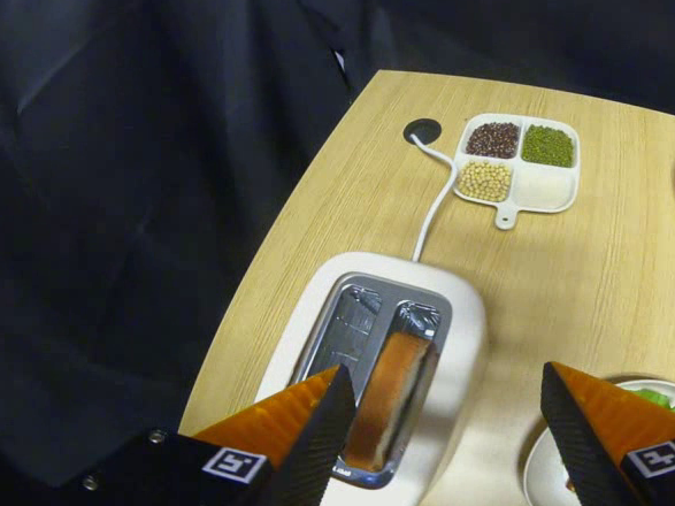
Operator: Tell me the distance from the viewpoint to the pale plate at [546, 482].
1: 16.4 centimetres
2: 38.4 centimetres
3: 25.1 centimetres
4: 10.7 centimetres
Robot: 3
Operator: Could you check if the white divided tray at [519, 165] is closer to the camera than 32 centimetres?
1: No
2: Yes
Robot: 1
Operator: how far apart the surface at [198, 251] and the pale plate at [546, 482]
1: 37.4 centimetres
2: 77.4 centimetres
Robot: 2
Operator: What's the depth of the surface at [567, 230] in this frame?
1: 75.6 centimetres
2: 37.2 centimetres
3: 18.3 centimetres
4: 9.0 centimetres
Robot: 2
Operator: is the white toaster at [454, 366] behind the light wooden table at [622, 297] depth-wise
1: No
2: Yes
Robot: 1
